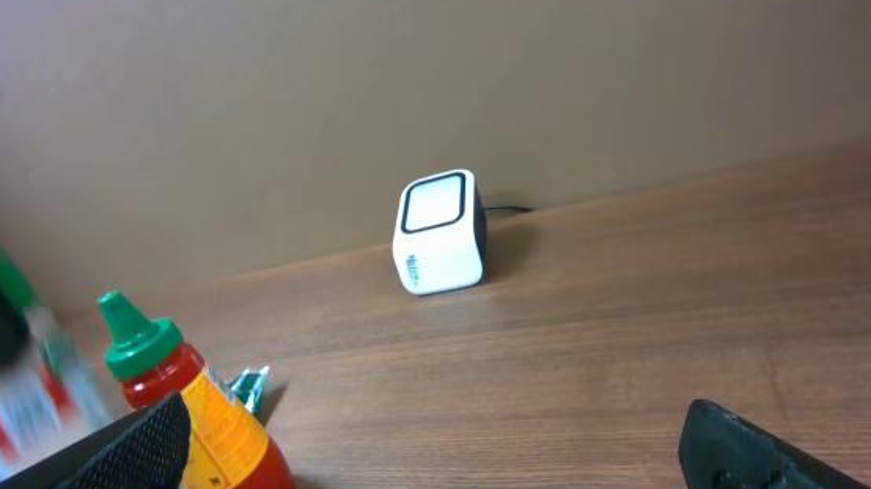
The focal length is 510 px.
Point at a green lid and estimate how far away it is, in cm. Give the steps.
Location: (145, 338)
Endpoints: (107, 294), (154, 366)
Apparent size = √((154 − 107)² + (366 − 294)²) = 86 px
Real size ≈ 4.8 cm
Distance from the camera = focal length × real size ÷ apparent size = 510 × 4.8 ÷ 86 = 28.5 cm
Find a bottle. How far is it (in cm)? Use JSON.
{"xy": [236, 478], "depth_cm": 30.9}
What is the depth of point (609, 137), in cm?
57.2
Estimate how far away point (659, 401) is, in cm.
32.0
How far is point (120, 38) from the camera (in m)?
0.655
